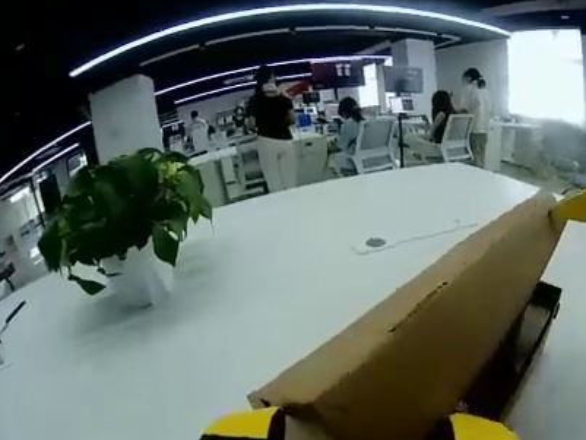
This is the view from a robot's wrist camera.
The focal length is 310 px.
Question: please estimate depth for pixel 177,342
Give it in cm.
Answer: about 43.1 cm

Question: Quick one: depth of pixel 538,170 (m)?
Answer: about 3.244 m

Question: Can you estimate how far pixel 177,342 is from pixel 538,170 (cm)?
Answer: about 460.0 cm

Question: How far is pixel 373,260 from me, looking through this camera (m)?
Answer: about 0.538 m

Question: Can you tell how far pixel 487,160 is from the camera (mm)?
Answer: about 3263 mm

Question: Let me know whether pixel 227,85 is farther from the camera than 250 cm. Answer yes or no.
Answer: yes

